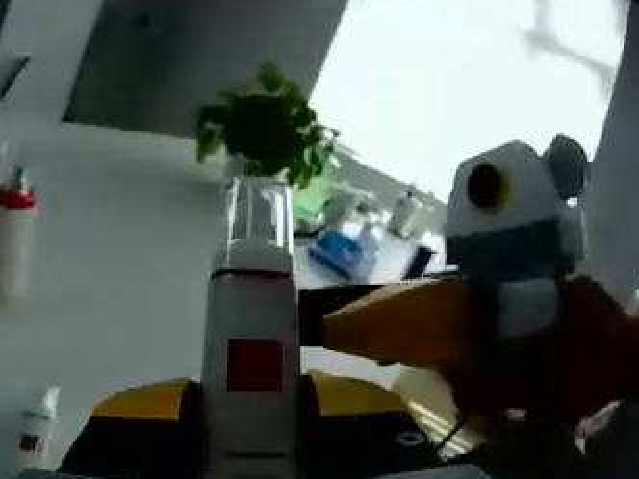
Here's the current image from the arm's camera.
Q: At what distance from the camera does the point at (293, 22) appear?
A: 246 centimeters
Q: what depth is the point at (156, 0) at
A: 279 centimeters
Q: From this vantage point, how far off is the point at (156, 366)?
A: 40 centimeters
Q: Has the point at (243, 447) got more than 7 centimeters of space between it and the camera?
A: yes
Q: How far is the point at (491, 139) from where the picture was taken?
A: 219 centimeters
Q: Who's closer to the camera, the point at (274, 345) or the point at (124, 62)?
A: the point at (274, 345)
